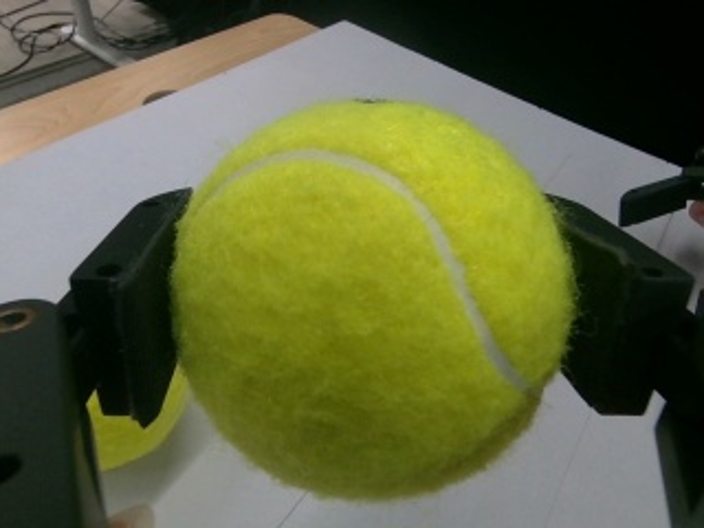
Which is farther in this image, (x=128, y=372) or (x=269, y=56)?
(x=269, y=56)

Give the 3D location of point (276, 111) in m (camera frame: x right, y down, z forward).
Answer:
(-0.067, -0.134, 0.415)

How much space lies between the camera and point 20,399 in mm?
54

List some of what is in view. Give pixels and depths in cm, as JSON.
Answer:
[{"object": "ball", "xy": [375, 298], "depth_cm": 5.0}]

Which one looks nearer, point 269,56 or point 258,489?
point 258,489

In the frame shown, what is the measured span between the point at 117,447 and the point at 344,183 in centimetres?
17.1

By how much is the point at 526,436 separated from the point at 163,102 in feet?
1.209

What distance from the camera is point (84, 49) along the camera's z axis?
1.774 meters

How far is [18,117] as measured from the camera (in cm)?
39.1

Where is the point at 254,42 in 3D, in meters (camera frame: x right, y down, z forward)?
(-0.115, -0.258, 0.549)

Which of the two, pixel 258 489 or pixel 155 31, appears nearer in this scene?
pixel 258 489

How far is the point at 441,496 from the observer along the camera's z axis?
8.65 inches

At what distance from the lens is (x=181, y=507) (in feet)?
0.641

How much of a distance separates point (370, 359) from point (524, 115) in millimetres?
493

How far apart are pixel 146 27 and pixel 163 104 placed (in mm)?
1932

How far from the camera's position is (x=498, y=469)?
0.769 feet

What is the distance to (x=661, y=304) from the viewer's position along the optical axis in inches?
2.99

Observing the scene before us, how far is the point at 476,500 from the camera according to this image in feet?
0.728
